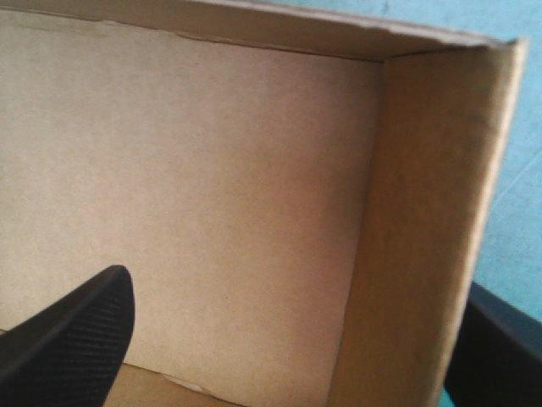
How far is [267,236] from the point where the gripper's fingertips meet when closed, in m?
0.074

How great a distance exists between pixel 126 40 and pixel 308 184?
0.104 m

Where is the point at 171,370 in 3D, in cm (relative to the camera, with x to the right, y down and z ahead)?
(-5.2, 9.8, 22.1)

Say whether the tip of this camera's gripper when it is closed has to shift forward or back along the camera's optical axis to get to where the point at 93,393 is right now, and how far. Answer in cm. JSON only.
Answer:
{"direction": "back", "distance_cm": 2.3}

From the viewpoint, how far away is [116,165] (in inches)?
7.99

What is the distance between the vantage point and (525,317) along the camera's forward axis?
0.292 ft

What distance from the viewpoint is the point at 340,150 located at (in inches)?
7.13

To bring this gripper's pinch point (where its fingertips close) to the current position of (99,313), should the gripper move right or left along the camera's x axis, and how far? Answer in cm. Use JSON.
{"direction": "left", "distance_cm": 4.2}

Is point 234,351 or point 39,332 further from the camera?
point 234,351

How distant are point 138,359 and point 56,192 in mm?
98

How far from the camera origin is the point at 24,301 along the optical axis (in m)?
0.230

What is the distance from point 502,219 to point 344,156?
7.0cm

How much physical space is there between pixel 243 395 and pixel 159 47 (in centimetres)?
17.5

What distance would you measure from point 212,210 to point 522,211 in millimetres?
133

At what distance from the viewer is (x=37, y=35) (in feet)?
0.647

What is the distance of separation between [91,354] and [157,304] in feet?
0.394

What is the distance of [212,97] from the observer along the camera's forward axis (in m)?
0.188

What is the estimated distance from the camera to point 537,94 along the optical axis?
0.165 meters

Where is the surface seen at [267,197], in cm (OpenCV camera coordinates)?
(-0.1, 0.7, 19.2)

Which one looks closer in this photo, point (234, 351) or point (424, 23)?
point (424, 23)

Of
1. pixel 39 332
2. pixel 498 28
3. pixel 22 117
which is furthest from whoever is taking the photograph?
pixel 22 117

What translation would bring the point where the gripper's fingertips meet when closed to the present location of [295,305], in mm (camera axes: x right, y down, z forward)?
(11, 26, 77)

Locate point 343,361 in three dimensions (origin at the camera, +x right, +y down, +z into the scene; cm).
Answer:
(3.2, 7.8, 18.4)

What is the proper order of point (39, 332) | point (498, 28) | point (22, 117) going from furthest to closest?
point (22, 117)
point (498, 28)
point (39, 332)

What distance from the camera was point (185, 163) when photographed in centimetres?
19.7

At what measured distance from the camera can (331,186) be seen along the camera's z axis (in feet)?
0.607
